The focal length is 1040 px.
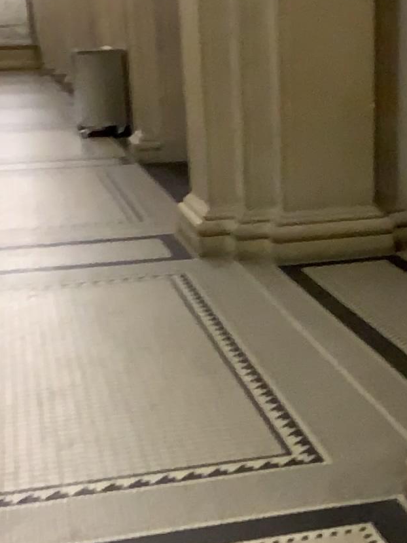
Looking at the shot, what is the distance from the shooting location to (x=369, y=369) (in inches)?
154

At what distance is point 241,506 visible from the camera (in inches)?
114

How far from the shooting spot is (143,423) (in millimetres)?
3562

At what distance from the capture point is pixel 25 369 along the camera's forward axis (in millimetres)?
4185

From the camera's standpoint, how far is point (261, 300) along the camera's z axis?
4931mm

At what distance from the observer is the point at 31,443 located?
3450 millimetres

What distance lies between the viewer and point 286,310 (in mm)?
4754

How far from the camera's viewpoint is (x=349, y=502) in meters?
2.88
